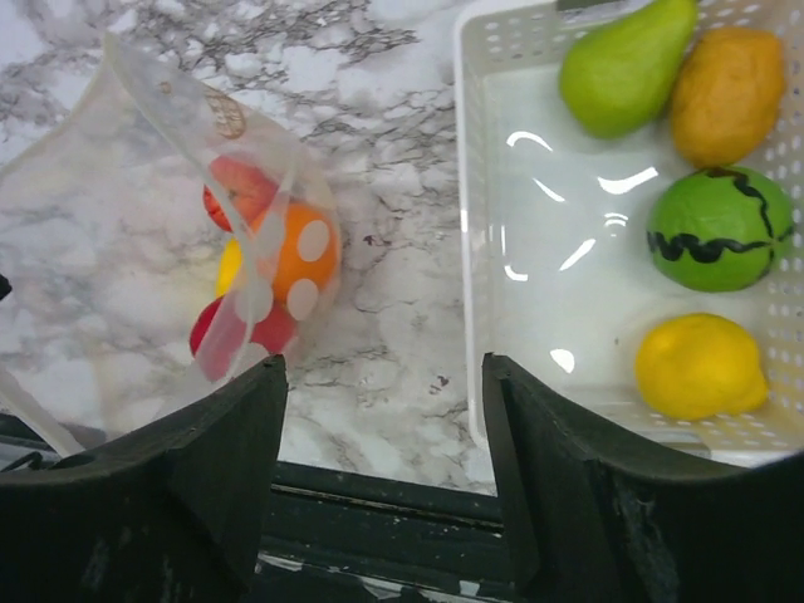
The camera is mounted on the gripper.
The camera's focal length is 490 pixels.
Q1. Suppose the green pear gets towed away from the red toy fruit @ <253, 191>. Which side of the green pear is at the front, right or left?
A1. right

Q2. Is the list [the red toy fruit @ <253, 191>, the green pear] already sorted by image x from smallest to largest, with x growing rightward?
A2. yes

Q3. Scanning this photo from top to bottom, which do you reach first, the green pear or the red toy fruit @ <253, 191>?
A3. the green pear

